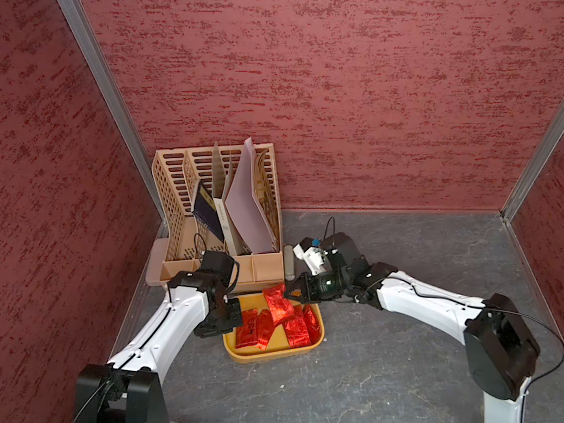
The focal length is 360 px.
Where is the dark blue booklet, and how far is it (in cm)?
(204, 204), 97.3 cm
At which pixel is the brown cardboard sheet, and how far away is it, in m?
(217, 160), 1.019 m
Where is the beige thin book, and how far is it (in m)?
(230, 244), 0.954 m
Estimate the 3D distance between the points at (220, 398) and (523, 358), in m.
0.653
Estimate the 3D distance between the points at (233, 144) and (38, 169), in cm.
48.4
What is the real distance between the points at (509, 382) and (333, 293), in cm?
35.7
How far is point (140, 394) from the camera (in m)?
0.418
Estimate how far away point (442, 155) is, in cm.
110.0
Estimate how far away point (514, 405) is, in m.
0.549
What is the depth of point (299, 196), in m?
1.227
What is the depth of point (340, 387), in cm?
86.5
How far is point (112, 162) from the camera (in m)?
0.963
